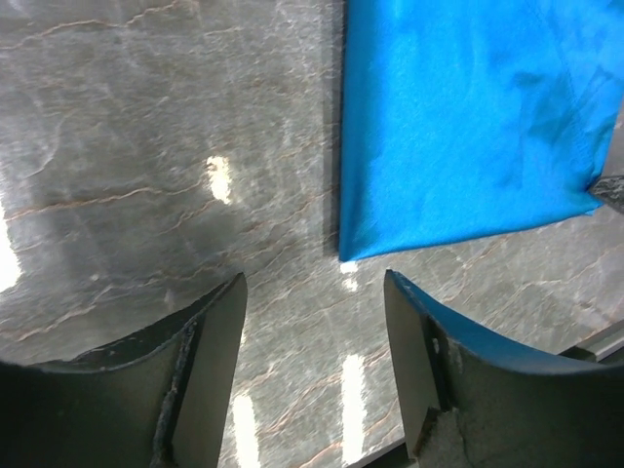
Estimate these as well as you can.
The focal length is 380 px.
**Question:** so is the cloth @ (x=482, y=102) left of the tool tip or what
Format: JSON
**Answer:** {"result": false}

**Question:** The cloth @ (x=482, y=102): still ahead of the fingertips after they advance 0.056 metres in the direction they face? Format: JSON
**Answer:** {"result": true}

